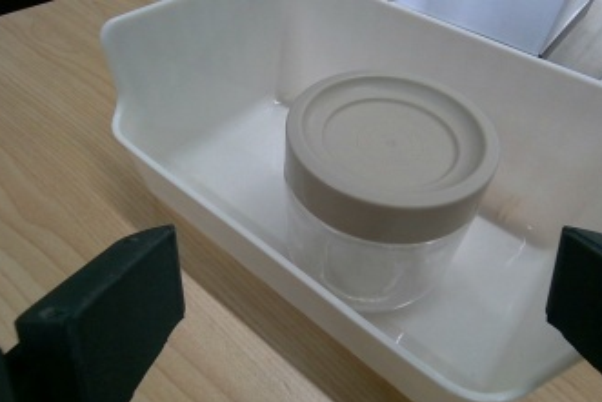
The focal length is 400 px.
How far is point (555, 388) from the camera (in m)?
0.18
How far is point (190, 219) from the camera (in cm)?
20.9
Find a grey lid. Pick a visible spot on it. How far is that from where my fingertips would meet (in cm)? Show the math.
Where the fingertips would meet: pixel (359, 241), depth: about 11.2 cm
Grey lid: pixel (391, 162), depth: about 14.2 cm
Forward = object depth - fingertip depth = 14.2 - 11.2 = 3.0 cm
Right of the fingertips: about 1.4 cm
Down from the fingertips: about -2.6 cm
Total distance = sqrt(forward^2 + right^2 + down^2) = sqrt(3.0^2 + 1.4^2 + (-2.6)^2) = 4.2 cm
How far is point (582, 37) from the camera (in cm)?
177.2
